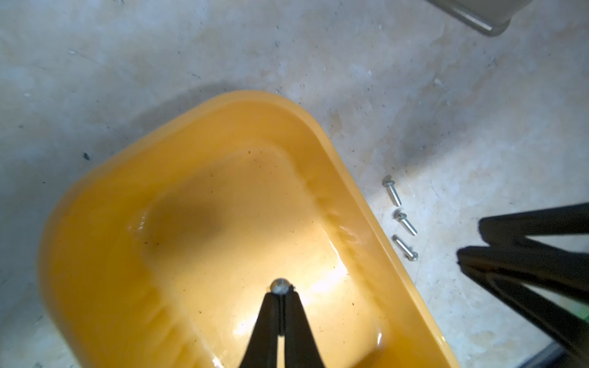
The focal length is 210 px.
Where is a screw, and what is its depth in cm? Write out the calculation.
Position in the image: (412, 254)
Edge pixels: (392, 236), (416, 259)
Size in the image = √((416 − 392)² + (259 − 236)²) = 33 px
Real size ≈ 3.0 cm
Distance from the camera = focal length × real size / size in the image = 210 × 3.0 / 33 = 19.1 cm
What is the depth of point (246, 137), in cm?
17.1
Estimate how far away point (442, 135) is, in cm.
19.7
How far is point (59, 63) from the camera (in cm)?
16.5
